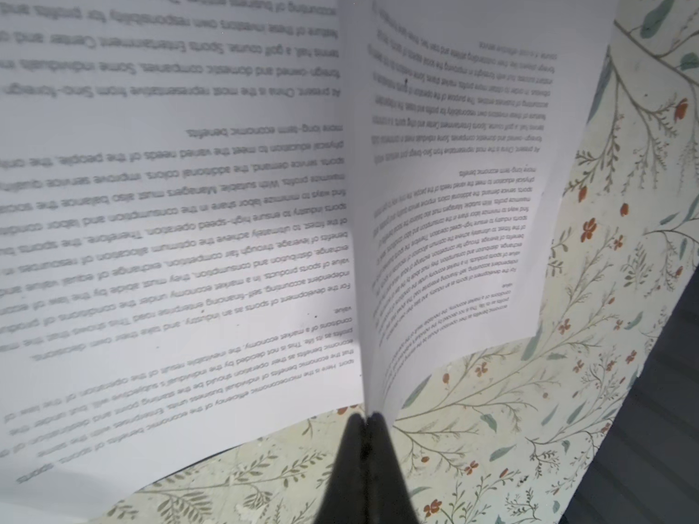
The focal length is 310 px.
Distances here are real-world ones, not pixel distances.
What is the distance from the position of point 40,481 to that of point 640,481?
58.6cm

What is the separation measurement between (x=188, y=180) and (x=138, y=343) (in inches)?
2.63

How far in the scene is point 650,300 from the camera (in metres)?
0.288

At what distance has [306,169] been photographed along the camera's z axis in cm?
13.3

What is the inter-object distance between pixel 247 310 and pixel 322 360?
0.050 meters

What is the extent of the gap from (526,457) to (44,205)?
0.392m

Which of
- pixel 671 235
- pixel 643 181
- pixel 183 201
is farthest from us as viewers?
pixel 671 235

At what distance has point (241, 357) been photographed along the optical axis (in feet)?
0.501

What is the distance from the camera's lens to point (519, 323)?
22.5cm

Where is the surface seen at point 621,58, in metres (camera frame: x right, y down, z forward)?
(0.164, -0.115, 0.174)

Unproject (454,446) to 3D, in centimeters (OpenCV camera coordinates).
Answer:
(8.6, 13.9, 24.9)

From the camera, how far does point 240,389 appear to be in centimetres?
15.9

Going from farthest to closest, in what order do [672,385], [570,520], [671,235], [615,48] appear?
[570,520] → [672,385] → [671,235] → [615,48]

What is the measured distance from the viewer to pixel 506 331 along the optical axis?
0.222m

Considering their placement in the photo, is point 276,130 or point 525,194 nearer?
point 276,130

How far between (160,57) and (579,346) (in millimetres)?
342

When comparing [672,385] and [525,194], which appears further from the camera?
[672,385]

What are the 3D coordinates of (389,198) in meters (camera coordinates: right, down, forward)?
(0.019, -0.029, 0.147)

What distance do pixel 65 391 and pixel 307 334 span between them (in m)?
0.096

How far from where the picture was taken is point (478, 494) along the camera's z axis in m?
0.290

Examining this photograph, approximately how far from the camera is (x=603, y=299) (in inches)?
10.08

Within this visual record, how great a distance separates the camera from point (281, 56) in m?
0.116

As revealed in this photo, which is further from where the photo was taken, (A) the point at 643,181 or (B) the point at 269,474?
(A) the point at 643,181
